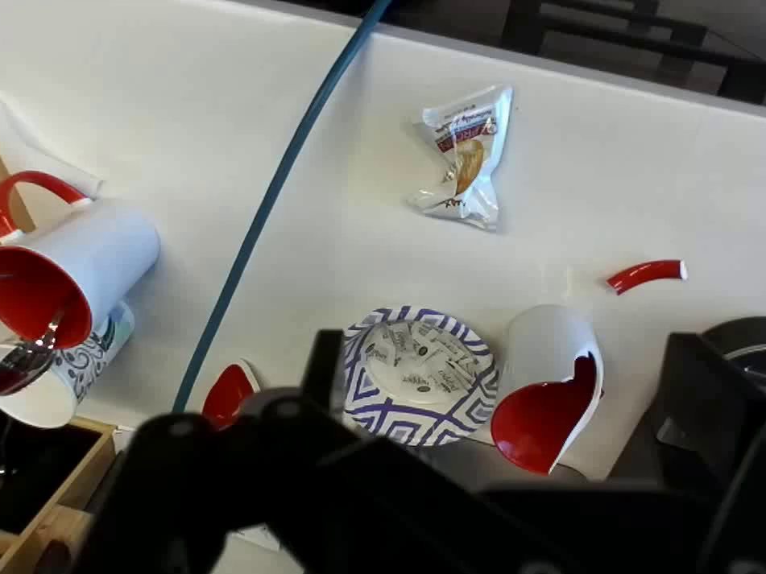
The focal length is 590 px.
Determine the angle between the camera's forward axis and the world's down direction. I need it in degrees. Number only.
34

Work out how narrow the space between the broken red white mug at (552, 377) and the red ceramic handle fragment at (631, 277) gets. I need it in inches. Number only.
1.2

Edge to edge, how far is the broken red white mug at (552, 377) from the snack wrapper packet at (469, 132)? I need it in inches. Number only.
3.2

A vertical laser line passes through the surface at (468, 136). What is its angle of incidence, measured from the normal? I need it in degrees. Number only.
30

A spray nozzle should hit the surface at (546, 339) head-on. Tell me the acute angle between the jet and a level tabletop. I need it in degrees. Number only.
6

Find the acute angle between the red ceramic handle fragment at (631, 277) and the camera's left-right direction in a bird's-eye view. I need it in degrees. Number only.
26

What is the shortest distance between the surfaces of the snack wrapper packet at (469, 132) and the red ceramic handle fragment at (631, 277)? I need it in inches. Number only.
3.9

